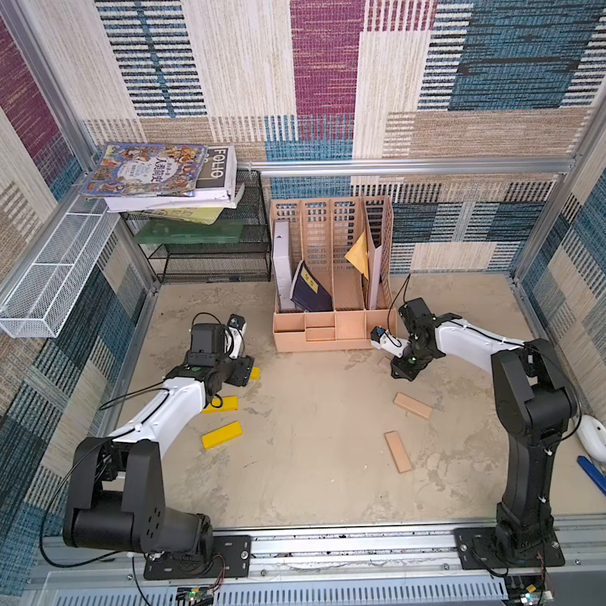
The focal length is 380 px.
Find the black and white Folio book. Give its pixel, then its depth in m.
(216, 188), 0.806 m
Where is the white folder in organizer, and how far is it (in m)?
(282, 250), 1.002 m
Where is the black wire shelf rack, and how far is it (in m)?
(234, 243), 0.959 m
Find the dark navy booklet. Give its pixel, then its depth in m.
(305, 284), 1.053 m
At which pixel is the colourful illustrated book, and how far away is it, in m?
(132, 174), 0.819 m
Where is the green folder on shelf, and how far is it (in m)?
(228, 231), 1.060 m
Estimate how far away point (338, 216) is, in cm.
110.5
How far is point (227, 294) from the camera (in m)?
1.197
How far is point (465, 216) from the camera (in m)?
1.110
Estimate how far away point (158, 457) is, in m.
0.459
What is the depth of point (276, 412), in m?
0.947
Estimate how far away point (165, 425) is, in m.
0.516
